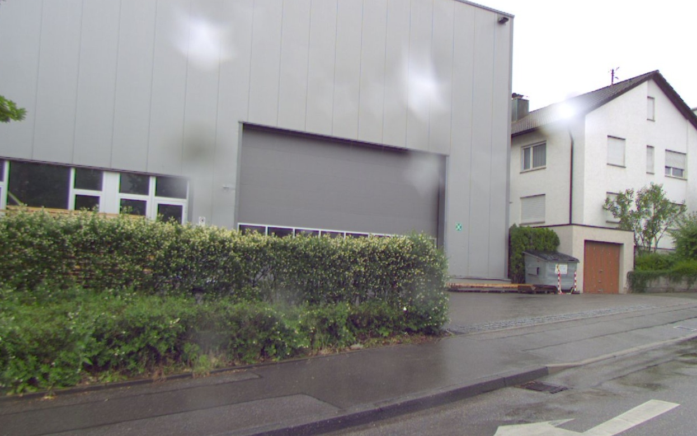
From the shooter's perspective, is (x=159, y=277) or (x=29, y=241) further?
(x=159, y=277)

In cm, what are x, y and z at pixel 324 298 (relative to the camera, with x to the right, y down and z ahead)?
(-37, 117, 830)

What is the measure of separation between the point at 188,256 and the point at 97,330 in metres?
1.90

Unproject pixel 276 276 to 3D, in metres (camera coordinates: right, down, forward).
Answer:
(-1.06, 0.83, 8.07)

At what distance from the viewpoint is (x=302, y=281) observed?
8.16 meters

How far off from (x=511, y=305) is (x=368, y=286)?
6929mm

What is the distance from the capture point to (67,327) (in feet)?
18.0

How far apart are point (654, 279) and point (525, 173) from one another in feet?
29.6

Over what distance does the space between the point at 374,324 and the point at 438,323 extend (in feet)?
4.48

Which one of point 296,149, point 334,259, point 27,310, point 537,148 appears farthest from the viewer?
point 537,148

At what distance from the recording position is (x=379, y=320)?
839 centimetres

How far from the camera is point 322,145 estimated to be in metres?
19.4

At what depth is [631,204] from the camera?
1106 inches

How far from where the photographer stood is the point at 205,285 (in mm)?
7681

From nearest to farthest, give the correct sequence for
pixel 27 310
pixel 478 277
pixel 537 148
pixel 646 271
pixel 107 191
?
1. pixel 27 310
2. pixel 107 191
3. pixel 478 277
4. pixel 646 271
5. pixel 537 148

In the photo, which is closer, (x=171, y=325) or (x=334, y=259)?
(x=171, y=325)

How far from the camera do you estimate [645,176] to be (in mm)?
28714

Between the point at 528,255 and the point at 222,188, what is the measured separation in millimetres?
12375

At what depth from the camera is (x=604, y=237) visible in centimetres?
2354

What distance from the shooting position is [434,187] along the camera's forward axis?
21402mm

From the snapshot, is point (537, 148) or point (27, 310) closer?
point (27, 310)

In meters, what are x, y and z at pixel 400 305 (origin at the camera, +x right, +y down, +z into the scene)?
(0.81, 1.31, 8.64)

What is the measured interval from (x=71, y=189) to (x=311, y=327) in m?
11.1
